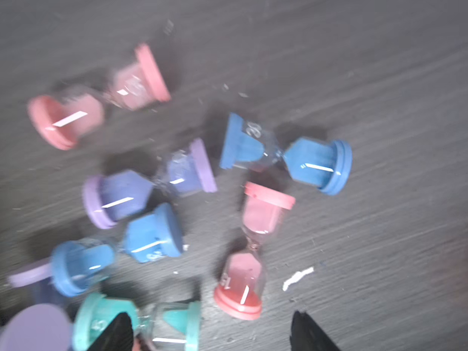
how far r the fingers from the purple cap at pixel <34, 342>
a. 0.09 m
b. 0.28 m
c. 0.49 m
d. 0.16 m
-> d. 0.16 m
